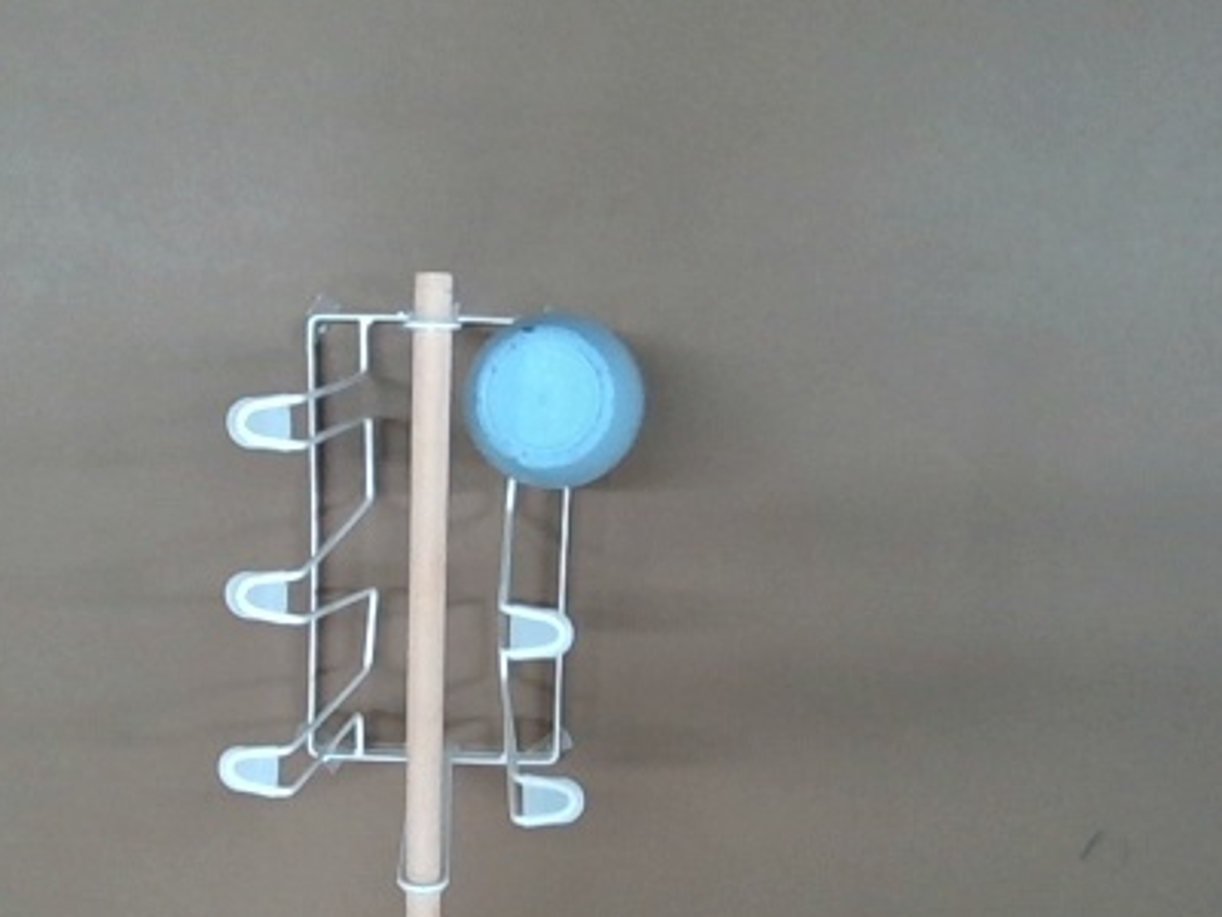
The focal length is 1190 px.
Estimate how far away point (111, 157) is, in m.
0.57
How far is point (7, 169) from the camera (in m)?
0.58
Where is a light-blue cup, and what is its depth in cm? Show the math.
Location: (554, 398)
Endpoints: (465, 401), (643, 401)
Size in pixels = 643 − 465 = 178 px
True size ≈ 7.0 cm
Depth = focal length × true size ÷ size in pixels = 1190 × 7.0 ÷ 178 = 46.8 cm
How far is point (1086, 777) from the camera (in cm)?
63.6
